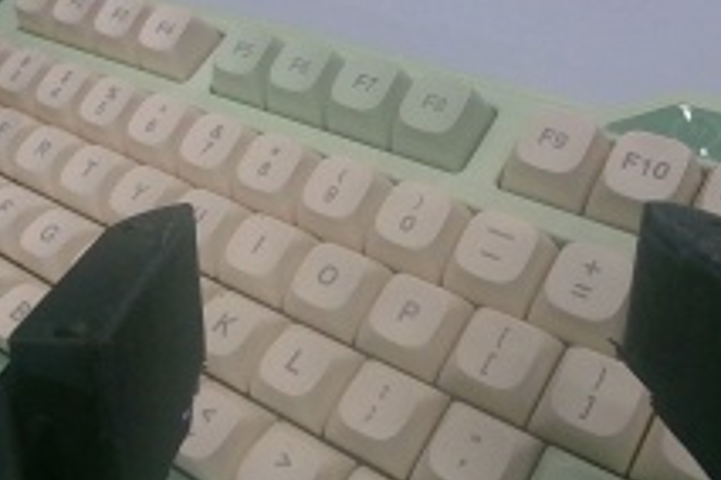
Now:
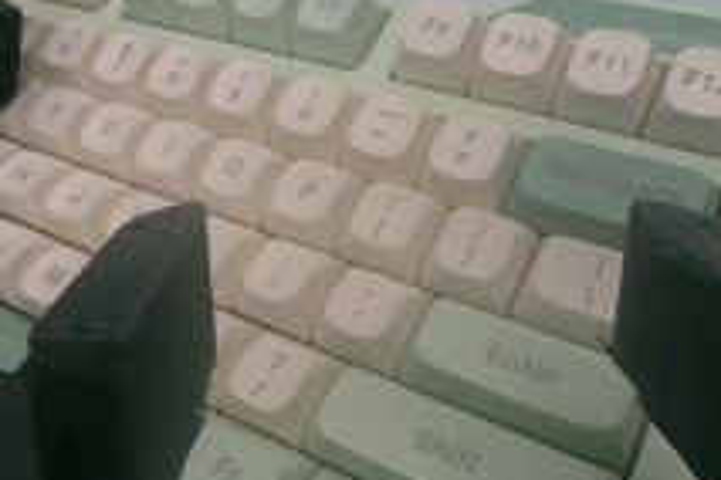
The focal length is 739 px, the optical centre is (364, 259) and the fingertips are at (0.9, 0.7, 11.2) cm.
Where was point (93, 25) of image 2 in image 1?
[180, 100]
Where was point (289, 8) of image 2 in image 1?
[391, 102]
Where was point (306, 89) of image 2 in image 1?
[409, 196]
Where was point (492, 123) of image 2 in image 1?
[616, 254]
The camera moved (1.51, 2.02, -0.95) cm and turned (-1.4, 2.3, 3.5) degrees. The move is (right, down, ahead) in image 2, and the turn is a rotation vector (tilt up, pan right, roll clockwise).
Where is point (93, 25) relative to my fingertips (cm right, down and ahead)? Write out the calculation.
In image 1: (180, 100)
Lens distortion: small
Without the rotation = (180, 100) rotated by (1.4, -2.3, -3.5) degrees = (137, 92)
Disparity in y = 92 - 25 = 67 px
Pixels from centre = 92 - 259 = -167 px
Depth = (focal length * move down - pixels from centre * move ahead) / disparity = (739 * 2.02 - (-167) * (-0.95)) / 67 = (1492.78 - 158.65) / 67 = 1334.13 / 67 = 19.9 cm
Right of the camera = (x - centre x) * depth / focal length = (93 - 364) * 19.9 / 739 = -7.3 cm
Down from the camera = (y - centre y) * depth / focal length = (25 - 259) * 19.9 / 739 = -6.3 cm
From the fingertips = (right, down, depth) - fingertips = (-7.3, -6.3, 19.9) - (0.9, 0.7, 11.2) = (-8.2, -7.0, 8.7) cm
Would closing now pinch that exact spot? no
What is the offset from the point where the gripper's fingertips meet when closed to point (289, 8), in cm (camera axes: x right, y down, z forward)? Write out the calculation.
In image 1: (391, 102)
Lens distortion: small
Without the rotation = (391, 102) rotated by (1.4, -2.3, -3.5) degrees = (351, 83)
Disparity in y = 83 - 8 = 75 px
Pixels from centre = 83 - 259 = -176 px
Depth = (focal length * move down - pixels from centre * move ahead) / disparity = (739 * 2.02 - (-176) * (-0.95)) / 75 = (1492.78 - 167.2) / 75 = 1325.58 / 75 = 17.7 cm
Right of the camera = (x - centre x) * depth / focal length = (289 - 364) * 17.7 / 739 = -1.8 cm
Down from the camera = (y - centre y) * depth / focal length = (8 - 259) * 17.7 / 739 = -6.0 cm
From the fingertips = (right, down, depth) - fingertips = (-1.8, -6.0, 17.7) - (0.9, 0.7, 11.2) = (-2.7, -6.7, 6.5) cm
Would closing now pinch that exact spot? no
